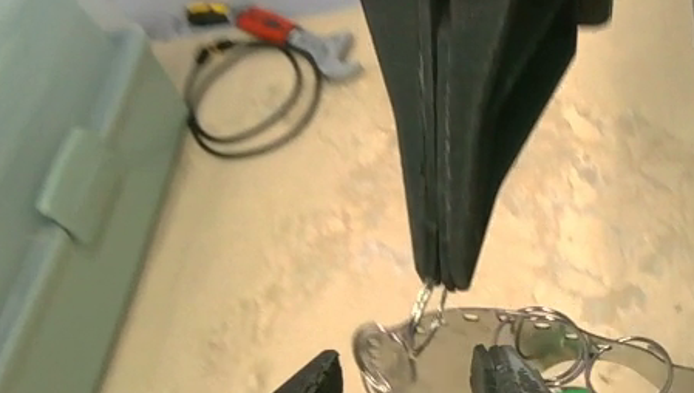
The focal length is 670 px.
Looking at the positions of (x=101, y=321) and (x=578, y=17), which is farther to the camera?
(x=101, y=321)

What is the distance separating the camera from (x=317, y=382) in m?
0.117

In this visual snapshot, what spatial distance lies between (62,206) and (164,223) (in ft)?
0.456

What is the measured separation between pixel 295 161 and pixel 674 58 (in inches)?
14.82

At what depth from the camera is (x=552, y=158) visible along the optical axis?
0.561 m

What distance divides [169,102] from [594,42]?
0.450 m

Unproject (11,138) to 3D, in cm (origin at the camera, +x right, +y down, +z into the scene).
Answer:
(-26.4, -4.4, 58.3)

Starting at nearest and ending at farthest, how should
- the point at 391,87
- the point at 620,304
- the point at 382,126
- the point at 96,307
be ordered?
1. the point at 391,87
2. the point at 620,304
3. the point at 96,307
4. the point at 382,126

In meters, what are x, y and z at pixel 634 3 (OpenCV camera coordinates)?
(0.287, -0.193, 0.639)

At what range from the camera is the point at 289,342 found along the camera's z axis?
55.6 centimetres

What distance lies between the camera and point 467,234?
147 mm

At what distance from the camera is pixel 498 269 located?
0.516 m

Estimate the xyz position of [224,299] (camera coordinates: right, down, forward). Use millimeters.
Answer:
(-106, 93, 615)

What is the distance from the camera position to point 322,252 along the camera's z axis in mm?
601

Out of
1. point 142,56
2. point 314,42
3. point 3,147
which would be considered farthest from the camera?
point 314,42

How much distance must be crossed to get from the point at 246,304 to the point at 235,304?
0.038ft

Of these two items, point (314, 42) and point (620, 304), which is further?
point (314, 42)

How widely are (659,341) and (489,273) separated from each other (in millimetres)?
142

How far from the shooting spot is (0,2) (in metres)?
0.643

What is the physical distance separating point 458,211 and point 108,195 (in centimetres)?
54.4

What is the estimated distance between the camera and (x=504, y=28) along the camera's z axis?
0.132 meters

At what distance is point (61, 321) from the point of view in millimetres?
572

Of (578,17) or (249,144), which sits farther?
(249,144)
